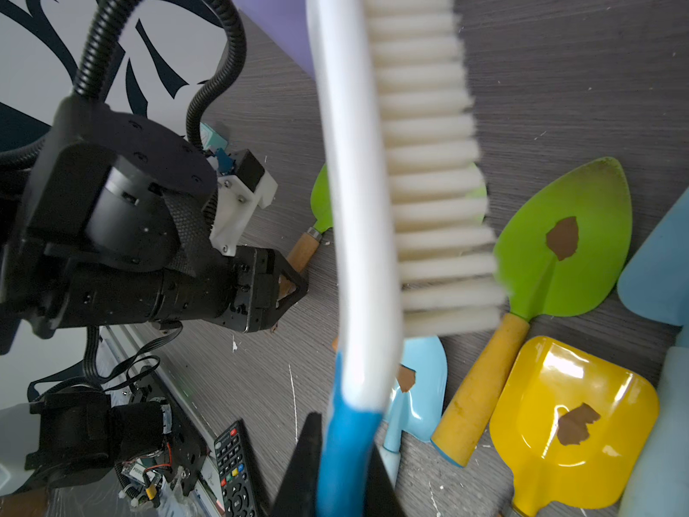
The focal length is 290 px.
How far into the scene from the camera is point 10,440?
26.7 centimetres

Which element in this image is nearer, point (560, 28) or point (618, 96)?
point (618, 96)

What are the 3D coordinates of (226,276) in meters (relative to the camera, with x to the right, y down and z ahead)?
(-0.096, 0.013, 0.232)

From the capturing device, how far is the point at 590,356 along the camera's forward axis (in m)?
0.175

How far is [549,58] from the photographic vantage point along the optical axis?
23.9 centimetres

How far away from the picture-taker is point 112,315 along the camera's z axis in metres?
0.172

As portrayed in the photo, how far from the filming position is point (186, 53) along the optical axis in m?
0.550

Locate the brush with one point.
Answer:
(429,179)

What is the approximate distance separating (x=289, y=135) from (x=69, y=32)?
1.260ft

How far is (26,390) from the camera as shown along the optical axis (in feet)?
1.691

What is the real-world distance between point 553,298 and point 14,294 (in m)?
0.316

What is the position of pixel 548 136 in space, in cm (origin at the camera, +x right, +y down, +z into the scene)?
(15.8, -8.8, 22.8)

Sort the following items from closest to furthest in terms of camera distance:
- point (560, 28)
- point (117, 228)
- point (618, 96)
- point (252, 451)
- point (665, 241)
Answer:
point (117, 228) < point (665, 241) < point (618, 96) < point (560, 28) < point (252, 451)

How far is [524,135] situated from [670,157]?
85 millimetres

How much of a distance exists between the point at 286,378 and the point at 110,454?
0.229 m

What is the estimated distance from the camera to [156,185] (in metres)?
0.136

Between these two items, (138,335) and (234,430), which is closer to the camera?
(234,430)

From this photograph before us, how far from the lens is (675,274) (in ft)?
0.564
